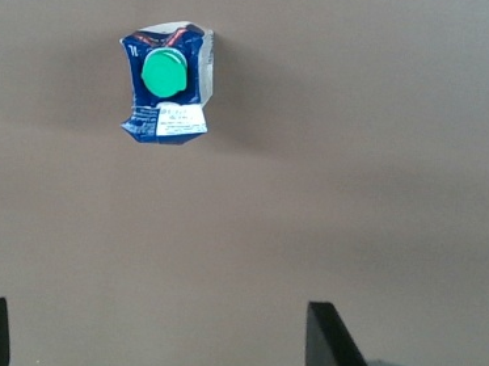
In the eye-in-hand camera, the up/down gap between the gripper's aim and the milk at (164, 87) is 2.6 in up.
The remaining forward travel before the fingers are even with the milk at (164, 87) is 7.8 in.
